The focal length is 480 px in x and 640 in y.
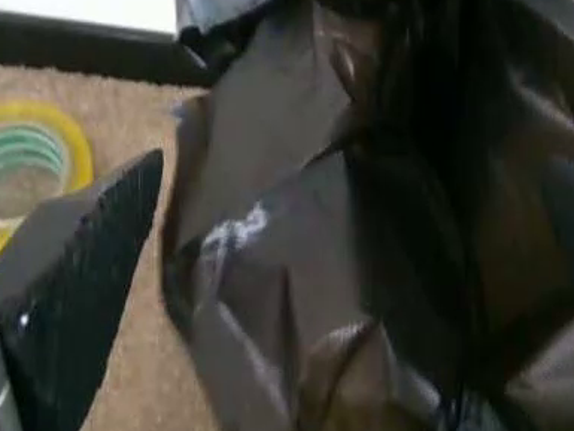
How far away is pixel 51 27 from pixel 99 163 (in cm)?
11.3

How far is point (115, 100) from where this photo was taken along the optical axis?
0.515 meters

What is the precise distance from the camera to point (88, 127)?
49.4 centimetres

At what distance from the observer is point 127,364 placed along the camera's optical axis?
405 millimetres

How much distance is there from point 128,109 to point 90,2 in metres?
0.088

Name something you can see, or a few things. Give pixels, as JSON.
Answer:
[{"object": "bag", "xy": [433, 197]}]

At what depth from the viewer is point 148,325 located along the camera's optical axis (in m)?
0.423

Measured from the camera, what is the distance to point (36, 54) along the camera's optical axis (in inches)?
19.59

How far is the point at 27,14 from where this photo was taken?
0.473 meters

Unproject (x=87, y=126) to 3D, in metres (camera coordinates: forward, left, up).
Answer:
(0.494, 0.200, 0.068)

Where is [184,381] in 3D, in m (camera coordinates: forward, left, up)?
(0.410, 0.083, -0.101)

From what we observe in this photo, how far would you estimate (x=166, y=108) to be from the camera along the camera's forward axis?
52.6 centimetres

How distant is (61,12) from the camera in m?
0.477

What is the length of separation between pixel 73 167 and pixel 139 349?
13.1 cm
